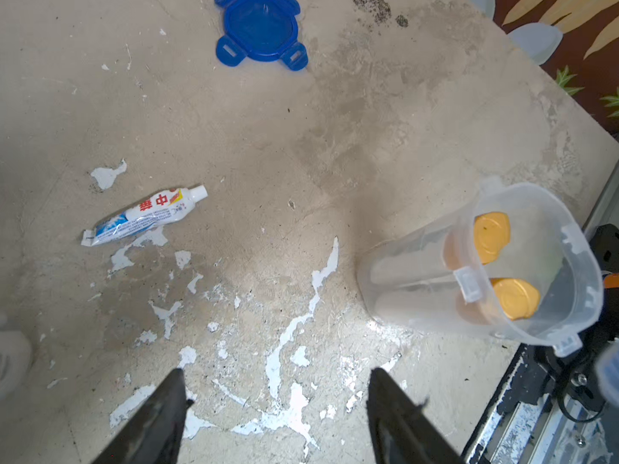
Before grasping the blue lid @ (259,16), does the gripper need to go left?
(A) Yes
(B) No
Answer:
(A)
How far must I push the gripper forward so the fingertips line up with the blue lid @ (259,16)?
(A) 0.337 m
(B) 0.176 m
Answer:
(A)
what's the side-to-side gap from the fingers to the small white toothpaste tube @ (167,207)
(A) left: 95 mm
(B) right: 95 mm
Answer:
(A)
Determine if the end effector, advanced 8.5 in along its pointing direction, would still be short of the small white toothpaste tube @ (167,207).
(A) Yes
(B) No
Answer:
(B)
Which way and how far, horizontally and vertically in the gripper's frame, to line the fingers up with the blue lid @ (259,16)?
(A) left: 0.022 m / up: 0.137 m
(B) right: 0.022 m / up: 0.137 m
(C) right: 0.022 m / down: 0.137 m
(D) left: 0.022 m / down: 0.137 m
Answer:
(A)
